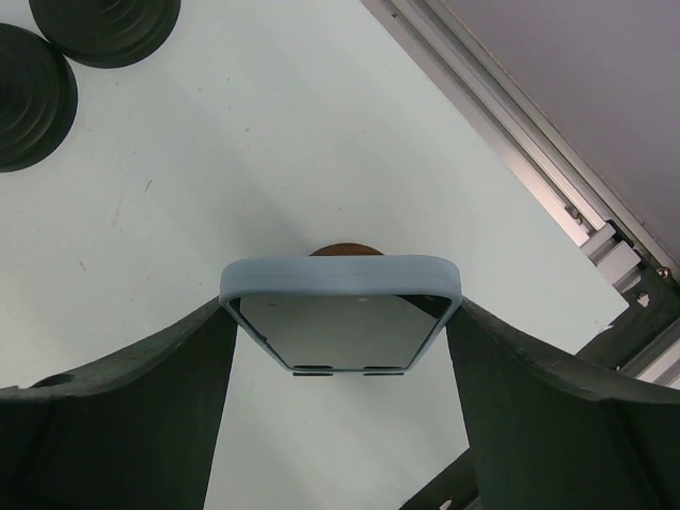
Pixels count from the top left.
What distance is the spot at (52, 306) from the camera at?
about 30.8 centimeters

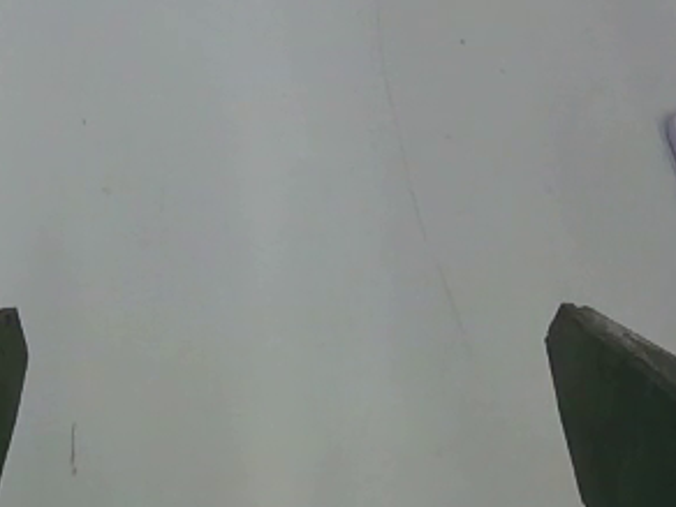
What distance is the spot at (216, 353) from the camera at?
about 46.9 centimeters

